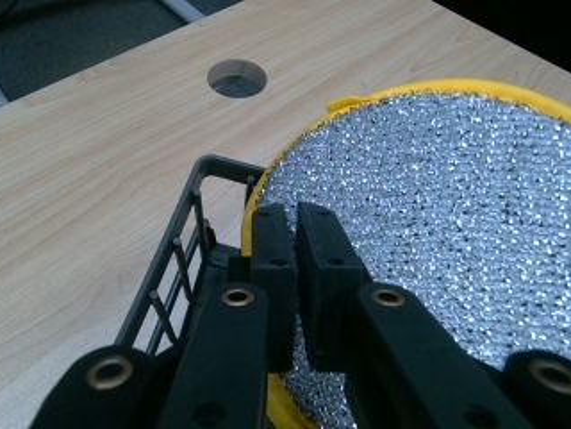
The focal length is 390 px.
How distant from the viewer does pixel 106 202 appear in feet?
0.78

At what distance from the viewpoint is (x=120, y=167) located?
253mm

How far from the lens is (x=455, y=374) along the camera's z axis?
56 mm

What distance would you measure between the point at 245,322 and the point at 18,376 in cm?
18.0

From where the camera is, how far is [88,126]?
0.876 ft

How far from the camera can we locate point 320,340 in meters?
0.08

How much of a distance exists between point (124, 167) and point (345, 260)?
0.701ft

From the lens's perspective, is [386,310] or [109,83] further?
[109,83]

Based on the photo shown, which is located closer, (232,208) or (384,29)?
(232,208)

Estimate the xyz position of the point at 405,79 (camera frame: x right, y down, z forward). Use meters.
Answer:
(0.102, -0.116, 0.341)

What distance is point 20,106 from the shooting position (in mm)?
268

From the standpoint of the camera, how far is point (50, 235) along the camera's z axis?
0.721 feet

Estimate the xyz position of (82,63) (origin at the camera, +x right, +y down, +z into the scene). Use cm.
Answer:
(-67.4, -50.3, 122.2)

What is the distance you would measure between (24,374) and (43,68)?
1327 mm

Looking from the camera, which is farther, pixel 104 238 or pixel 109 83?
pixel 109 83

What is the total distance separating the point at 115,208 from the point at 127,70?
0.13m

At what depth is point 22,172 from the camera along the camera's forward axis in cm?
23.9

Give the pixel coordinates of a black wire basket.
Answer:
(181, 260)
